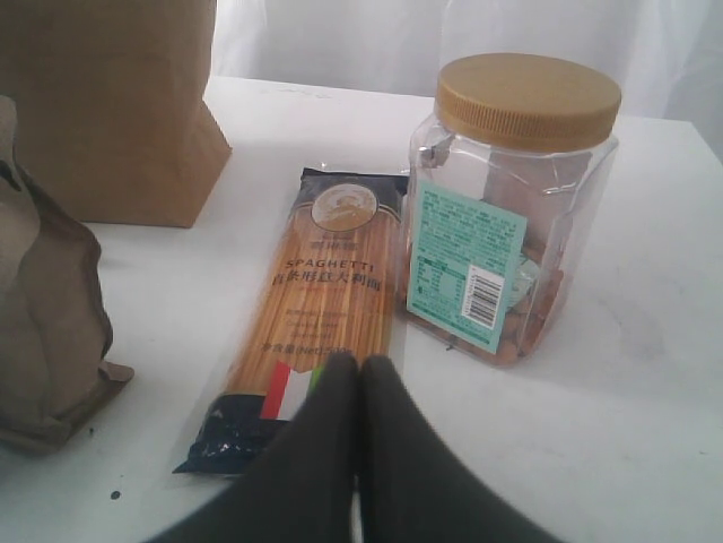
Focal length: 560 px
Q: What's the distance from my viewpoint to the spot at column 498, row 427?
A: 31.0 centimetres
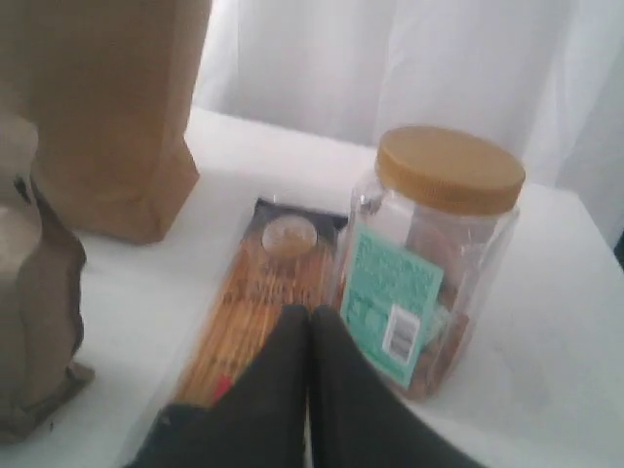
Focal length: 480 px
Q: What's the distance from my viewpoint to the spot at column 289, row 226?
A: 47.0 centimetres
